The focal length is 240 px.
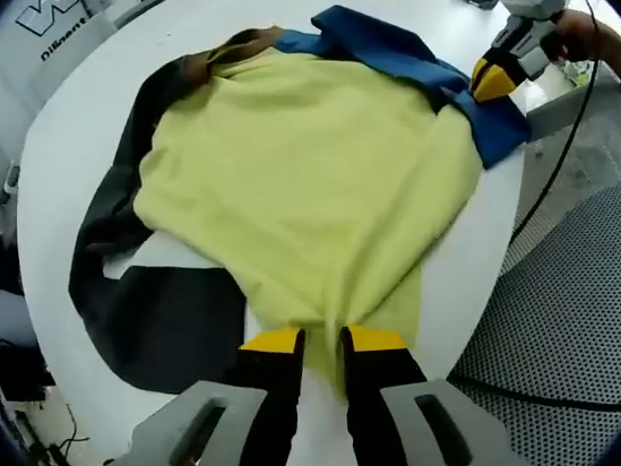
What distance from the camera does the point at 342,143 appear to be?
169 millimetres

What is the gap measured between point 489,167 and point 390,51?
0.481 ft

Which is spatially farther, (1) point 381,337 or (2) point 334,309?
(2) point 334,309

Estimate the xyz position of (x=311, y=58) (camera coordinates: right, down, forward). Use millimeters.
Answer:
(0, -178, 198)

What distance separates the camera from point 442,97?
0.169 metres

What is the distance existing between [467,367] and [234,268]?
0.172 meters

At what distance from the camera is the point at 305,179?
16.0cm

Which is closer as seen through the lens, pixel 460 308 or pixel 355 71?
pixel 460 308

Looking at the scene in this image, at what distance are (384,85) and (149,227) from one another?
0.232 metres

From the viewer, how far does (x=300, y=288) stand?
13.3 centimetres

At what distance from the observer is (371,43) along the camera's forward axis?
17.4 centimetres

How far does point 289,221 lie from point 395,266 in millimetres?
70

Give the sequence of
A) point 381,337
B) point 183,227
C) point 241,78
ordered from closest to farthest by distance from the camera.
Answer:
point 381,337 → point 183,227 → point 241,78

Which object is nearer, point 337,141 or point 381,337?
point 381,337

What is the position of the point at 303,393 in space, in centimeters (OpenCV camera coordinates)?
(-0.4, 9.8, 12.3)

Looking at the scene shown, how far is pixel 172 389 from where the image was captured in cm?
11.8

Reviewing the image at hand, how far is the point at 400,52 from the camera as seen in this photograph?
179 millimetres

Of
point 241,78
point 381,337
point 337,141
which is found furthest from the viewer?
point 241,78

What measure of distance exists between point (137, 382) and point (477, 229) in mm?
279

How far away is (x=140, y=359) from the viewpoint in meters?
0.122

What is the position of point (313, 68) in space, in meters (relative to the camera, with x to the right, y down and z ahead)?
(0.003, -0.160, 0.194)

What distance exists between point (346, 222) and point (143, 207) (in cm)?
15.0

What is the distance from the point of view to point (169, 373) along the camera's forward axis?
12.2cm
